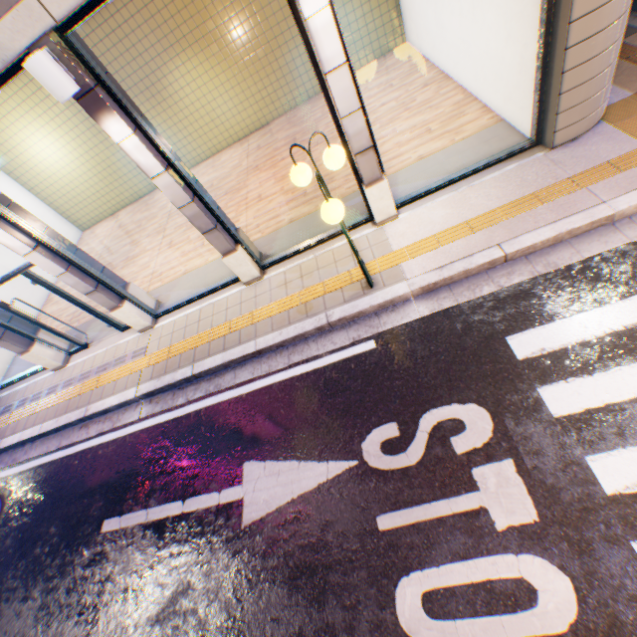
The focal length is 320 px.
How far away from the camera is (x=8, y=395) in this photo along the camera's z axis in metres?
8.46

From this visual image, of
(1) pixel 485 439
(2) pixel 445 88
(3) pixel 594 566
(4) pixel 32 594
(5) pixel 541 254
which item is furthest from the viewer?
(2) pixel 445 88

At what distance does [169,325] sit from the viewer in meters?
7.05

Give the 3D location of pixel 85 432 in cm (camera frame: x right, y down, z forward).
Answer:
(-484, 236, 661)

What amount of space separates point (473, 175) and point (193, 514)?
23.2ft

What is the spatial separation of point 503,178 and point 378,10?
304 inches

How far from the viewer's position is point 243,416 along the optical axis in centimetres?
516

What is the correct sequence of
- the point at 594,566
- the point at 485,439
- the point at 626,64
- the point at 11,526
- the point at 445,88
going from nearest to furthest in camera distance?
the point at 594,566
the point at 485,439
the point at 626,64
the point at 11,526
the point at 445,88

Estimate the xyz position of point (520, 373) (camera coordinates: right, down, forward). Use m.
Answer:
(2.40, 0.66, 3.80)

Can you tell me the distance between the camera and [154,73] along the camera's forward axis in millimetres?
9609

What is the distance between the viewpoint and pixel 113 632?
4168mm

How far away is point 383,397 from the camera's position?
434cm

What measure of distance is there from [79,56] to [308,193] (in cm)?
464

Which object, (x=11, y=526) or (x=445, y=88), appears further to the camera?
(x=445, y=88)

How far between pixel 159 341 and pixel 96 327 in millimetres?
2936

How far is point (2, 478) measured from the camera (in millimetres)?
6977

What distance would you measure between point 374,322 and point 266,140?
845cm

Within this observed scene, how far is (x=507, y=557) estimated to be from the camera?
3.00 meters

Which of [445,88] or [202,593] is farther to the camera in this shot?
[445,88]

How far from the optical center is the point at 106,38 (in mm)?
8891

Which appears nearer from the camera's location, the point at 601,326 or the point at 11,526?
the point at 601,326

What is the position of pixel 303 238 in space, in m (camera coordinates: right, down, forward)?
(-0.33, -1.69, 6.72)

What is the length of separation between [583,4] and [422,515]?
244 inches
